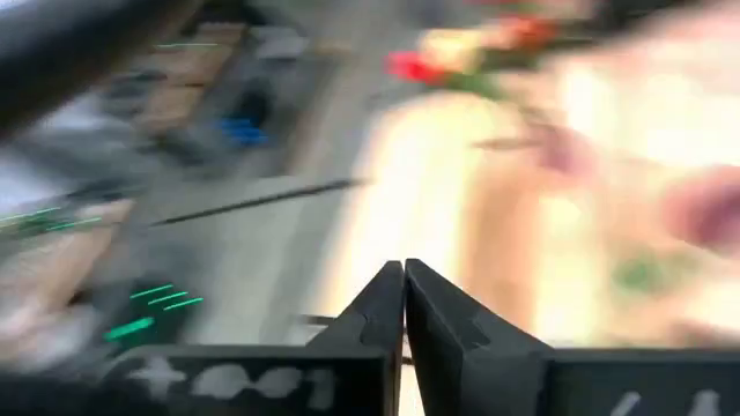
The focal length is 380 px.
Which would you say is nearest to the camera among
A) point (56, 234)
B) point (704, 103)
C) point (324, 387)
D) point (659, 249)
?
point (324, 387)

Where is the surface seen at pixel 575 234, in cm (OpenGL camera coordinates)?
(28.8, -3.2, -52.8)

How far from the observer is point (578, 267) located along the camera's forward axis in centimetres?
49.9

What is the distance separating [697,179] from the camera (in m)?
0.467

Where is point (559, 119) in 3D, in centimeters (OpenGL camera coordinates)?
(32.7, 16.1, -65.3)

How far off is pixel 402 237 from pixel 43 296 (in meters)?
2.747

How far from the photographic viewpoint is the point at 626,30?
657 mm

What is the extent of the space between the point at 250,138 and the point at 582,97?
313.5cm

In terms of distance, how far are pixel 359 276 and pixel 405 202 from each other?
0.128 metres

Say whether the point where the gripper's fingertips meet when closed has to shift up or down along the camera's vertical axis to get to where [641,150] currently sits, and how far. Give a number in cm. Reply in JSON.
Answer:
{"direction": "up", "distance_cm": 10.6}

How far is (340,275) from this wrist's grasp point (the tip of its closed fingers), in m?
0.461

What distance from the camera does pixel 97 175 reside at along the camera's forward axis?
109.38 inches

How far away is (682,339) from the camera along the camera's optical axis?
0.394m

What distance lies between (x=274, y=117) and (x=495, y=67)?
2.997 meters

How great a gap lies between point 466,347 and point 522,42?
35.64 inches

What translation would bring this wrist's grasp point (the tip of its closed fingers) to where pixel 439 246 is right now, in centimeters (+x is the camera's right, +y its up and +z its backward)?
(7.5, -2.5, -36.3)

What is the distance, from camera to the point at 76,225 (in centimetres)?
253.1

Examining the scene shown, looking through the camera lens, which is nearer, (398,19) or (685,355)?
(685,355)

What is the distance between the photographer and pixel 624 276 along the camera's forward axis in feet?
1.507

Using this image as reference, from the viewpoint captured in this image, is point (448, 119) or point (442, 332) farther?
point (448, 119)

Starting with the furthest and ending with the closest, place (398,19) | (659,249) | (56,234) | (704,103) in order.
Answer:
1. (398,19)
2. (56,234)
3. (704,103)
4. (659,249)

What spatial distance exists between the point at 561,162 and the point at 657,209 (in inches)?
5.86

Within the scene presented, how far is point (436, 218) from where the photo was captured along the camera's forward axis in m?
0.503

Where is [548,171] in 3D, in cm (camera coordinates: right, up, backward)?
(28.8, 6.5, -61.0)

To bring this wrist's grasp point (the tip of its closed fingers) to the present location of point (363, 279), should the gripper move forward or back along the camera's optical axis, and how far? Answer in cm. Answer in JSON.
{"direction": "forward", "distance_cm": 41.6}

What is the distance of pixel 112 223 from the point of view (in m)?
2.627

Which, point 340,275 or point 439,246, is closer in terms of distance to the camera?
point 439,246
